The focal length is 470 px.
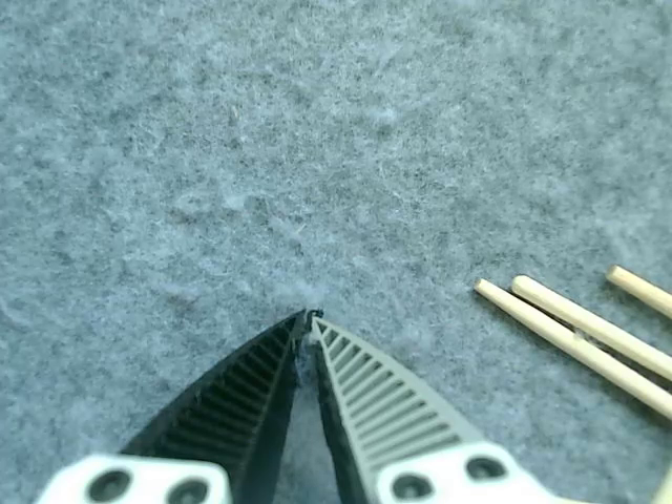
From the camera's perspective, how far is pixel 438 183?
13.9 centimetres

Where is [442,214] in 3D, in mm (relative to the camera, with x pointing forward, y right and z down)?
(138, 31, -11)

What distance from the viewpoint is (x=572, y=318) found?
13.3 centimetres

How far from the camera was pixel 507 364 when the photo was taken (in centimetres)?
13.5

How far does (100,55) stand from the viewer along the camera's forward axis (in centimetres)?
14.0

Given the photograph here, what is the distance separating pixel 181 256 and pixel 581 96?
127 mm

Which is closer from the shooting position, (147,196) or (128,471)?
(128,471)

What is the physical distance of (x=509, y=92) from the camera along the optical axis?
5.55 inches

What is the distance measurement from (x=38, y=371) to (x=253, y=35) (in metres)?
0.114

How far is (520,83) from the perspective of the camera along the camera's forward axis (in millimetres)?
141

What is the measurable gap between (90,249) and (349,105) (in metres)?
0.085

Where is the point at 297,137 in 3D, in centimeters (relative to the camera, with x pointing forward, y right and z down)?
(13.9, -1.1, -3.4)

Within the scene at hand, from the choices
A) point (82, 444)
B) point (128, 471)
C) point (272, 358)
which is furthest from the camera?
point (82, 444)

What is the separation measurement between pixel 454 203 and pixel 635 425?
0.081 meters

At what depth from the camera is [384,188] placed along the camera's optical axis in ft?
0.454

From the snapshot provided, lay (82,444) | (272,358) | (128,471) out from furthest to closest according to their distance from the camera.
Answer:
(82,444), (272,358), (128,471)

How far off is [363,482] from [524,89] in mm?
119

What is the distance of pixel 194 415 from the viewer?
9.0 cm

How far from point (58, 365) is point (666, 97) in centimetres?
19.4

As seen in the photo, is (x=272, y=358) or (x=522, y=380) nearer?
(x=272, y=358)

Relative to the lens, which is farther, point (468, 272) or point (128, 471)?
point (468, 272)

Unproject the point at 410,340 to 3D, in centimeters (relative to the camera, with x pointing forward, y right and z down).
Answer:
(13.5, 2.1, 2.5)

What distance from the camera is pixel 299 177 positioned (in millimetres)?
138
